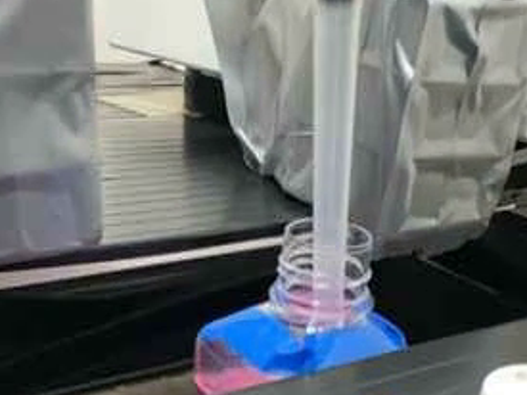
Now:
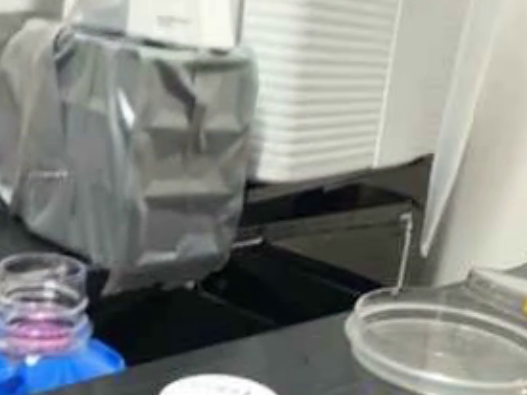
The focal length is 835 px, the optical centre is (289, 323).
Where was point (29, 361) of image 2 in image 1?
[310, 332]
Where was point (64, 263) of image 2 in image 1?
[349, 231]
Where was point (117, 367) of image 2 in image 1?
[400, 345]
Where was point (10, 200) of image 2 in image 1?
[263, 159]
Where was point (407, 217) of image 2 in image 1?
out of view
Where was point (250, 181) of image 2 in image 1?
[520, 141]
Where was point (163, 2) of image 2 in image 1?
out of view
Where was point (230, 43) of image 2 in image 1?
out of view
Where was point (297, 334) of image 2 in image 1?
out of view
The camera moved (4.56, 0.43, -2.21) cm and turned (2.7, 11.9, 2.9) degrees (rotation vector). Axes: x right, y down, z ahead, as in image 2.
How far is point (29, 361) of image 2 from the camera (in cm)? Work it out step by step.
Same point in image 1: (310, 332)
Lens distortion: small
Corrected for the turn = (310, 332) rotated by (-2.7, -11.9, -2.9) degrees = (136, 375)
Parallax in x = 136 − 29 = 107 px
Pixels from centre = 136 − 289 = -153 px
Depth = (focal length × move right − pixels from centre × move ahead) ÷ parallax = (835 × 4.56 − (-153) × (-2.21)) ÷ 107 = (3807.6 − 338.13) ÷ 107 = 3469.47 ÷ 107 = 32.4 cm
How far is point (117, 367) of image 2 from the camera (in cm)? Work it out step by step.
Same point in image 1: (400, 345)
Lens distortion: small
Corrected for the turn = (400, 345) rotated by (-2.7, -11.9, -2.9) degrees = (228, 383)
Parallax in x = 228 − 117 = 111 px
Pixels from centre = 228 − 289 = -61 px
Depth = (focal length × move right − pixels from centre × move ahead) ÷ parallax = (835 × 4.56 − (-61) × (-2.21)) ÷ 111 = (3807.6 − 134.81) ÷ 111 = 3672.79 ÷ 111 = 33.1 cm
